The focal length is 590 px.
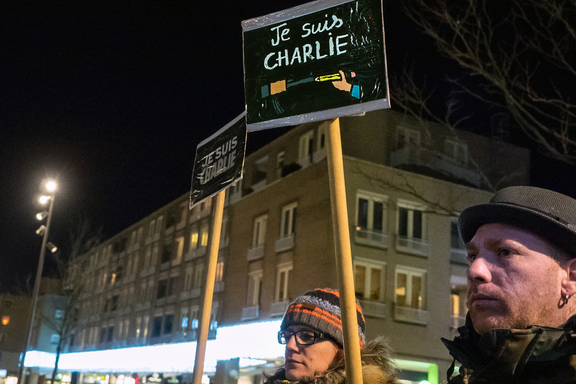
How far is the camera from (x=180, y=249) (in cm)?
3891

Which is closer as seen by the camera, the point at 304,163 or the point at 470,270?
the point at 470,270

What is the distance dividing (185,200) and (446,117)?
29796mm

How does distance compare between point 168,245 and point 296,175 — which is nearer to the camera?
point 296,175

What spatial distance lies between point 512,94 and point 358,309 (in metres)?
8.79

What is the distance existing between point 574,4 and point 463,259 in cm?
1528

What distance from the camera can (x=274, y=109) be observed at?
9.47 ft

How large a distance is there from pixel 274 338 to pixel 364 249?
16.4 ft

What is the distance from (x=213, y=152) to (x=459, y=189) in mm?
22032

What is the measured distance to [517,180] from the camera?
28536 mm

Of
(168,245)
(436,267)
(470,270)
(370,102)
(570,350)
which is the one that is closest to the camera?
(570,350)

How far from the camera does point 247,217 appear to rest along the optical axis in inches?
1143

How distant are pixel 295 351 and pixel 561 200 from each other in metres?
1.42

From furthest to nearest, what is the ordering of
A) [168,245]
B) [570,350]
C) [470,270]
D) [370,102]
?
[168,245] → [370,102] → [470,270] → [570,350]

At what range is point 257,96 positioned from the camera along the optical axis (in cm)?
298

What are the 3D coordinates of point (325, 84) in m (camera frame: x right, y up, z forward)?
(0.17, 0.49, 2.70)

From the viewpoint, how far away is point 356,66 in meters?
2.63

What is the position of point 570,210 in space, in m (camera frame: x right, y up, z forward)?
(0.85, -0.06, 1.82)

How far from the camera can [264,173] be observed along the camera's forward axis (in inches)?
1204

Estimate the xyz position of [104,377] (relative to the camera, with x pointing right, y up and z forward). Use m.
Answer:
(-15.19, -15.33, 48.25)

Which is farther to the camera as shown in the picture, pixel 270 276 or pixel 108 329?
pixel 108 329

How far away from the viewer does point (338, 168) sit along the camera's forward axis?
2417mm

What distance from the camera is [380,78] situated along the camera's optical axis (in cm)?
254
